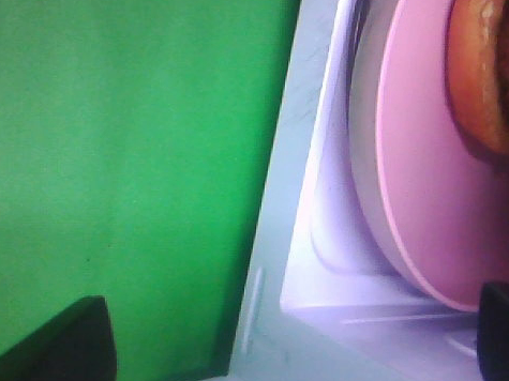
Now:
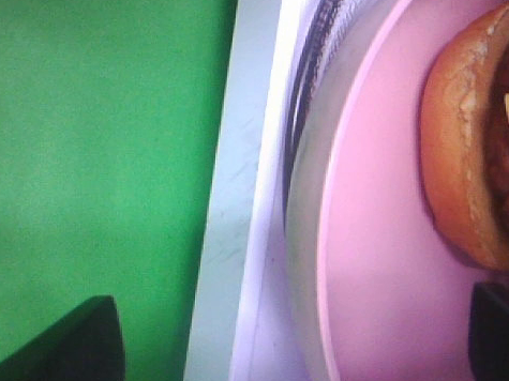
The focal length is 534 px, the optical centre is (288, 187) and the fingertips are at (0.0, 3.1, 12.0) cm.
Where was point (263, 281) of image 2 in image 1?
[328, 134]
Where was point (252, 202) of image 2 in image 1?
[323, 75]
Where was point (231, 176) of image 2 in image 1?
[306, 58]
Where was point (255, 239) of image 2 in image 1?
[324, 102]
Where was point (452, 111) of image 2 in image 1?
[475, 17]
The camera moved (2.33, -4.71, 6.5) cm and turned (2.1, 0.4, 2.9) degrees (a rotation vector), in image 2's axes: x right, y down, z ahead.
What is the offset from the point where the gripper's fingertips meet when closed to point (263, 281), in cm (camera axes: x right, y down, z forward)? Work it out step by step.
Match in image 1: (328, 134)
Lens distortion: small
Corrected for the turn = (328, 134) rotated by (-2.1, -0.4, -2.9) degrees = (322, 152)
Parallax in y = 152 - 281 = -129 px
Pixels from centre = 152 - 187 = -35 px
Depth = (focal length × move down - pixels from centre × move ahead) / parallax = (534 × (-4.71) - (-35) × 6.5) / (-129) = (-2515.14 - (-227.5)) / (-129) = -2287.64 / (-129) = 17.7 cm
Right of the camera = (x - centre x) × depth / focal length = (263 - 288) × 17.7 / 534 = -0.8 cm
Down from the camera = (y - centre y) × depth / focal length = (281 - 187) × 17.7 / 534 = 3.1 cm
From the fingertips = (right, down, depth) - fingertips = (-0.8, 3.1, 17.7) - (0.0, 3.1, 12.0) = (-0.8, 0.0, 5.7) cm
If I closed now, would that point be between the fingertips? no
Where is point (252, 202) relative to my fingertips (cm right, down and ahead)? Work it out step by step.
Match in image 1: (323, 75)
Lens distortion: small
Corrected for the turn = (323, 75) rotated by (-2.1, -0.4, -2.9) degrees = (314, 94)
Parallax in y = 94 - 202 = -108 px
Pixels from centre = 94 - 187 = -93 px
Depth = (focal length × move down - pixels from centre × move ahead) / parallax = (534 × (-4.71) - (-93) × 6.5) / (-108) = (-2515.14 - (-604.5)) / (-108) = -1910.64 / (-108) = 17.7 cm
Right of the camera = (x - centre x) × depth / focal length = (252 - 288) × 17.7 / 534 = -1.2 cm
Down from the camera = (y - centre y) × depth / focal length = (202 - 187) × 17.7 / 534 = 0.5 cm
From the fingertips = (right, down, depth) - fingertips = (-1.2, 0.5, 17.7) - (0.0, 3.1, 12.0) = (-1.2, -2.6, 5.7) cm
If I closed now, would that point be between the fingertips? no
